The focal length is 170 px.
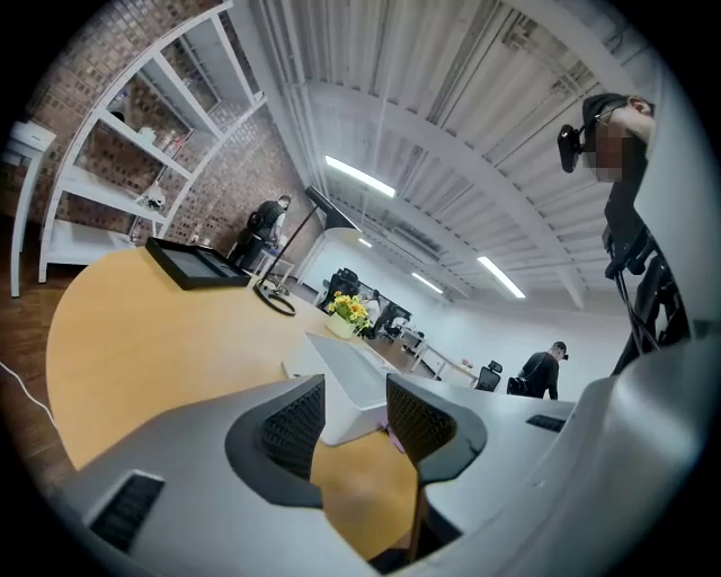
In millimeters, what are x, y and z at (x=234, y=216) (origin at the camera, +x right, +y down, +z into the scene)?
(-2036, -1131, 2303)

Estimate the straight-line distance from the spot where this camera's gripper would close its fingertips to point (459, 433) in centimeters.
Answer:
6.8

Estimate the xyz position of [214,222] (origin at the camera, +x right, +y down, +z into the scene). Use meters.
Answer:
(-2.142, -0.940, 1.979)

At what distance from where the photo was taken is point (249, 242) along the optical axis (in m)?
2.27

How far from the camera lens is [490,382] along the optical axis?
2.43 meters

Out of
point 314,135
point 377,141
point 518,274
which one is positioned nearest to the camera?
point 377,141

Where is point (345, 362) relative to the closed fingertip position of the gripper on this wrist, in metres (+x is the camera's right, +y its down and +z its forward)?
(-0.039, 0.110, 0.237)

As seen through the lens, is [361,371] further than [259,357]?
Yes

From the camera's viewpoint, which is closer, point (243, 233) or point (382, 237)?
point (243, 233)

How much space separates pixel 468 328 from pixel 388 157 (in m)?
4.66

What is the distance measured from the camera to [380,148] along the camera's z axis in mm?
2200

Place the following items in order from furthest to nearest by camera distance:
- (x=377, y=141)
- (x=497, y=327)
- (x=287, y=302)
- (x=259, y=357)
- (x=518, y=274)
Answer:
(x=497, y=327) > (x=518, y=274) > (x=377, y=141) > (x=287, y=302) > (x=259, y=357)

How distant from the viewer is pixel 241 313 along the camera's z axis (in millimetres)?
398

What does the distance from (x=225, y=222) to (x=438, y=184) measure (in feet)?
11.08

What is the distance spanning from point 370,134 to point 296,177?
1.90 m

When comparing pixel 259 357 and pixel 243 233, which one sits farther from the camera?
pixel 243 233

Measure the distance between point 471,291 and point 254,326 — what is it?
18.454 ft

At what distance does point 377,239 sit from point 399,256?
860 mm

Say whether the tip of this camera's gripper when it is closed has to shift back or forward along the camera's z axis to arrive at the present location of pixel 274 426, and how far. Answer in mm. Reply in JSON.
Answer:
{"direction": "back", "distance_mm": 51}

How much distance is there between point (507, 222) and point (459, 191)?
0.89 meters

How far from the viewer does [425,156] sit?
192.4cm

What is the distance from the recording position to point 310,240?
566.8cm

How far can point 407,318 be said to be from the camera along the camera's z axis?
5003 millimetres

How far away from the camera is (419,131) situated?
1442 millimetres

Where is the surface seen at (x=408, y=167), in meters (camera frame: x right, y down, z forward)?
(0.756, -1.858, 2.294)

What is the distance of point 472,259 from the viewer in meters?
3.21

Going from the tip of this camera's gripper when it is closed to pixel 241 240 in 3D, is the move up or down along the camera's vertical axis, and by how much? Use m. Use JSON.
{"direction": "up", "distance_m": 0.734}
